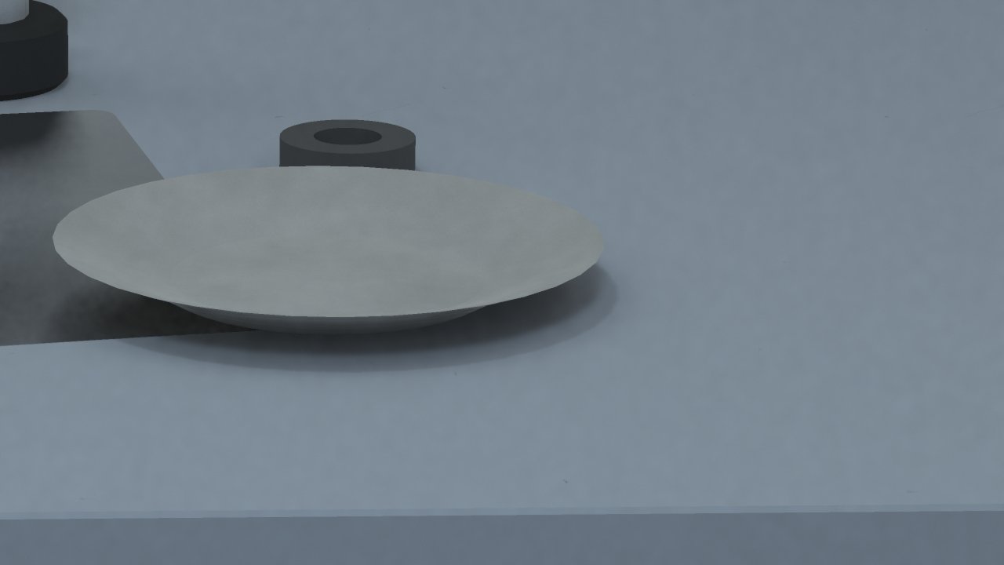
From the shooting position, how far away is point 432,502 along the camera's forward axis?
4.985 feet

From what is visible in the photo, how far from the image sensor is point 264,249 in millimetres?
1818

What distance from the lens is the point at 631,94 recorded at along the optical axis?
83.45 inches

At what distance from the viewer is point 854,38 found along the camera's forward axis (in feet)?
7.390

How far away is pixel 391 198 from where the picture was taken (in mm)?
1864

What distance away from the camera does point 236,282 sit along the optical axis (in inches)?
69.59

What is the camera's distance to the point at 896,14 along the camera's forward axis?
231.0cm

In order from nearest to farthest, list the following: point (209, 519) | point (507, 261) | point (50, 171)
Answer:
1. point (209, 519)
2. point (507, 261)
3. point (50, 171)

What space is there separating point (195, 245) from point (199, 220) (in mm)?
23

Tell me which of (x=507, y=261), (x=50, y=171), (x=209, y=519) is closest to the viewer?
(x=209, y=519)

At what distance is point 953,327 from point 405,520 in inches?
12.93

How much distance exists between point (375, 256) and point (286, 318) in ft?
0.449

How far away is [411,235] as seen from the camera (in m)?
1.839

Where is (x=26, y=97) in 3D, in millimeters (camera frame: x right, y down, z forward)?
(-237, -92, 2085)

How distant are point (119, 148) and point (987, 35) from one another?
0.526 metres

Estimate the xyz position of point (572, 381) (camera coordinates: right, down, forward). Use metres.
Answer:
(0.028, 0.039, 1.661)

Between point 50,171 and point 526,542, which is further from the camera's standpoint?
point 50,171

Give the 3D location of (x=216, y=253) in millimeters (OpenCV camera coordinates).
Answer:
(-124, -12, 1809)

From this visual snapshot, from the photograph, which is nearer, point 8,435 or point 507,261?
point 8,435

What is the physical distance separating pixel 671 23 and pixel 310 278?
54.8 centimetres

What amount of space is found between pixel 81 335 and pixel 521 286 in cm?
18.5

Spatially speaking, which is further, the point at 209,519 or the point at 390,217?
the point at 390,217

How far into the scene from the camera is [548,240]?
1801 mm
